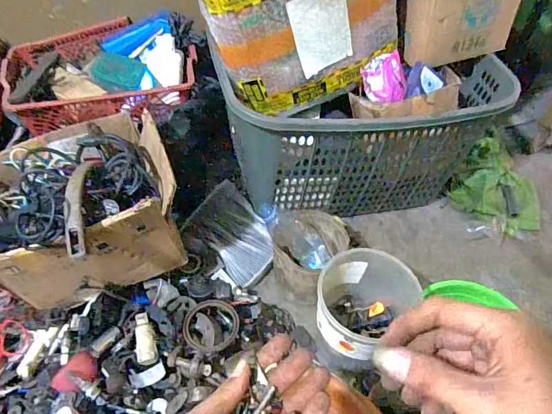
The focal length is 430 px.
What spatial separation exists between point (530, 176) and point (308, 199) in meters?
0.649

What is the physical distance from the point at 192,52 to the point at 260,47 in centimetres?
21.2

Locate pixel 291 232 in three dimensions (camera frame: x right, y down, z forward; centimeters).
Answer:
(3.1, 5.2, 87.1)

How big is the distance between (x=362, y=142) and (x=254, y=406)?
57.7 centimetres

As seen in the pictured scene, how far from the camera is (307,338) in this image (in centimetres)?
81.1

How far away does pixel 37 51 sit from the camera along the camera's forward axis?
0.900m

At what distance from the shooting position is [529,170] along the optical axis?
44.71 inches

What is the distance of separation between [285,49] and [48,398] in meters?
0.679

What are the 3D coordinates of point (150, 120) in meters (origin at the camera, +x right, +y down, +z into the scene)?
(-0.222, -0.153, 0.757)

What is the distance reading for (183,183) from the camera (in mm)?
885

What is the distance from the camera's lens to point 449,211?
102.9 centimetres

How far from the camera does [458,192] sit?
1.045 m

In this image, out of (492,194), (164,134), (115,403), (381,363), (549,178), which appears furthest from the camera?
(549,178)

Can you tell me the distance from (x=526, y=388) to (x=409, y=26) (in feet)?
2.381

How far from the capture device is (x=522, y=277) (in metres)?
0.910

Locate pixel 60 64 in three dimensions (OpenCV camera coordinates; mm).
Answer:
(-454, -300, 901)

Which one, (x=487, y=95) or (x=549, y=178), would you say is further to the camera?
(x=549, y=178)

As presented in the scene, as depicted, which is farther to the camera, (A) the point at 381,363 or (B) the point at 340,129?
(B) the point at 340,129

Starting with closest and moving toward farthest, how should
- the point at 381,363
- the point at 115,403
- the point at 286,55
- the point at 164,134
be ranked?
the point at 381,363 < the point at 115,403 < the point at 286,55 < the point at 164,134

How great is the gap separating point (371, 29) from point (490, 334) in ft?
2.152

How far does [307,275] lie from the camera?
77.2 cm

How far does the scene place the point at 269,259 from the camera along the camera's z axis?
889 millimetres

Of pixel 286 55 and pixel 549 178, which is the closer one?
pixel 286 55
